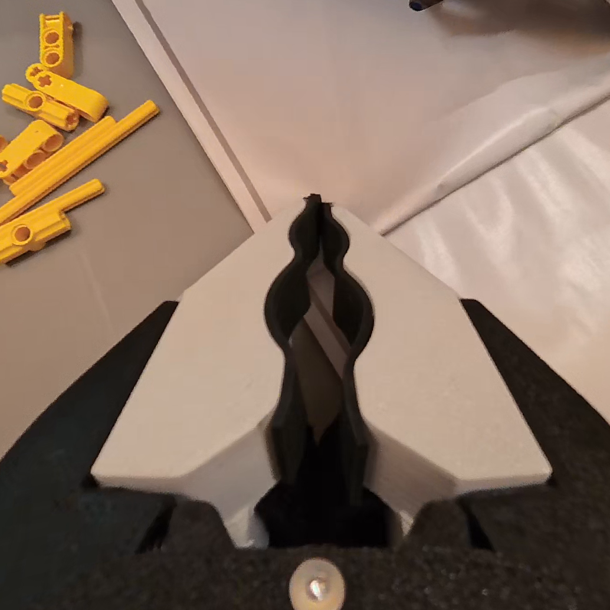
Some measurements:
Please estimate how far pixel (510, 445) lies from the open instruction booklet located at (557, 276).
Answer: They're about 9.0 cm apart.
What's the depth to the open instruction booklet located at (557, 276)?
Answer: It's roughly 14.0 cm from the lens.
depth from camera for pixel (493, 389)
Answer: 7.7 cm.
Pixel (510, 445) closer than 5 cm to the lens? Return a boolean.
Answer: False
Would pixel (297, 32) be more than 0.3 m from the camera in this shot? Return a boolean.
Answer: False
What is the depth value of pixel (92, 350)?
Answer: The depth is 14.9 cm.
